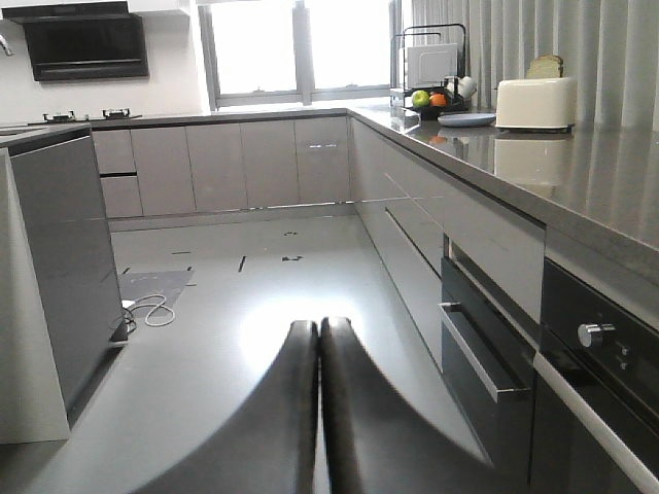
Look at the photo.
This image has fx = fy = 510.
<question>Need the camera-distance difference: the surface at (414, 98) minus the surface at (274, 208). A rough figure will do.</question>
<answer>approx. -1.7 m</answer>
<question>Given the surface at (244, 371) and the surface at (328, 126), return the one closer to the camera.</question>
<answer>the surface at (244, 371)</answer>
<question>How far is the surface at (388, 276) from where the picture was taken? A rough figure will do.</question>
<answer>approx. 2.7 m</answer>
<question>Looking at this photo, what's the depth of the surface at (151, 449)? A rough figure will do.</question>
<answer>approx. 1.5 m</answer>
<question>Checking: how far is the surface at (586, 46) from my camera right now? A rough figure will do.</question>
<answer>approx. 1.7 m</answer>
